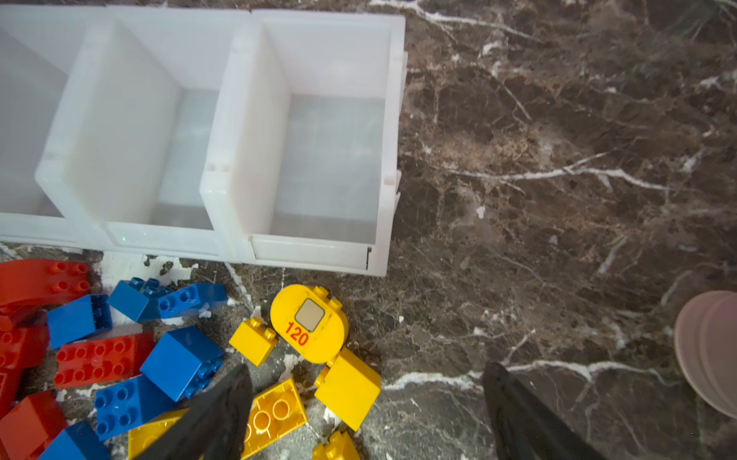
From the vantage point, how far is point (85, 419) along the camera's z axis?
221 mm

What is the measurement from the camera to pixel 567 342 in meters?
0.22

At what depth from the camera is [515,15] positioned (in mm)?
287

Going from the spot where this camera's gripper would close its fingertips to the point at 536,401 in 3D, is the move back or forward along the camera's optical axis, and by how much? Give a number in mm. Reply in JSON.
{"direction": "back", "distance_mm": 21}

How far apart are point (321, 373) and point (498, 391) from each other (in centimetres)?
15.6

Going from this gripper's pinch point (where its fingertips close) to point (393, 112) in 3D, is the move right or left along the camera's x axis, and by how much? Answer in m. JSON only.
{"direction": "right", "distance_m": 0.019}

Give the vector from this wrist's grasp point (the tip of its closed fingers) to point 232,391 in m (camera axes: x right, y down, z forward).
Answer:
(-0.043, -0.003, -0.013)

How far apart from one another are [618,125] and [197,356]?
0.43 m

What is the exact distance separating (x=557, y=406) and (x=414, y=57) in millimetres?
333

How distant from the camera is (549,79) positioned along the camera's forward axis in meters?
0.27

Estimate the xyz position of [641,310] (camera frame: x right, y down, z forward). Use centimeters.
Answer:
(23.9, 6.4, 22.2)

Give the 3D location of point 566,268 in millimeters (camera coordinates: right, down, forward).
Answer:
(181, 32, 232)

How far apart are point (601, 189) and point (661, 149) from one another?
74mm

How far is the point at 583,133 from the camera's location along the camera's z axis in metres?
0.26

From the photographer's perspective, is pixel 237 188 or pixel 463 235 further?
pixel 463 235

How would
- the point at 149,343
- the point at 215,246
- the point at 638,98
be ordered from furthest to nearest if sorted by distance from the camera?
1. the point at 638,98
2. the point at 149,343
3. the point at 215,246

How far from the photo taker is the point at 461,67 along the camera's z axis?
0.28 meters

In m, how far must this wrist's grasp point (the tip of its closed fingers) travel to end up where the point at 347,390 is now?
0.12

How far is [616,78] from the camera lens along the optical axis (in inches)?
10.53

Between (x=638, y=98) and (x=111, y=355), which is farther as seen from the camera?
(x=638, y=98)

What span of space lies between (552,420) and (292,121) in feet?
0.91

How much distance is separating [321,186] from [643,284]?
30.0cm

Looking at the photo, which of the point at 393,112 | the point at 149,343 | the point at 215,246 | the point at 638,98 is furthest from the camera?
the point at 638,98

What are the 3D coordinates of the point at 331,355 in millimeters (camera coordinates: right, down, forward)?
(-26, 90, 199)

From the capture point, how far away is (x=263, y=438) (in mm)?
199

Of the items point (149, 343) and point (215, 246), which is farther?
point (149, 343)

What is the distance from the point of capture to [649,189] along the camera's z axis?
24.3 cm
